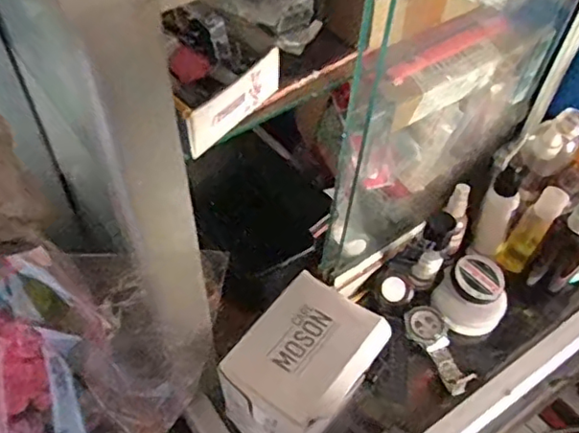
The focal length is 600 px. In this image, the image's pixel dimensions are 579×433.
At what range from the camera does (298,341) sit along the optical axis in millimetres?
517

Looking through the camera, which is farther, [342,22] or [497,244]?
[497,244]

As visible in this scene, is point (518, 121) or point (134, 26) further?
point (518, 121)

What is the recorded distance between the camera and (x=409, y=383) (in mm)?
655

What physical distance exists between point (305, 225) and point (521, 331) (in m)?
0.40

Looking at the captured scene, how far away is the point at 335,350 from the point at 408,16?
0.28 metres

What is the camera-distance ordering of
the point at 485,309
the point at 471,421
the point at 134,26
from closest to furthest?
the point at 134,26 < the point at 471,421 < the point at 485,309

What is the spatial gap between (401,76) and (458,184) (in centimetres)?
18.4

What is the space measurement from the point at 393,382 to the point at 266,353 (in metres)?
0.21

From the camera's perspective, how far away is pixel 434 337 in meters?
0.68

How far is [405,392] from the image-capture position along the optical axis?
2.138 feet

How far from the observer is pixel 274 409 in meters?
0.49

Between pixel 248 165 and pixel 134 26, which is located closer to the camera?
pixel 134 26

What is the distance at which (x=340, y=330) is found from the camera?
20.51 inches

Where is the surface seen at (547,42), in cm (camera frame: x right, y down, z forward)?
(24.3, -16.4, 56.5)

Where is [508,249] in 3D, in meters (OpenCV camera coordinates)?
(0.269, 0.041, 0.740)

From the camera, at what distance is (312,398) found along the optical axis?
48.5 cm

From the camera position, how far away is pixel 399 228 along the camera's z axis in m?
0.70

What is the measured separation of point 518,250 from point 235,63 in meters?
0.47

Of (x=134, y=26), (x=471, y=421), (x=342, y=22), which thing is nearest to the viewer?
(x=134, y=26)

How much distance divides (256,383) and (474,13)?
363 millimetres

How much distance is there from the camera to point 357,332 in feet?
1.70

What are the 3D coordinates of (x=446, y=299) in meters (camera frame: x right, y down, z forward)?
(0.180, 0.095, 0.692)
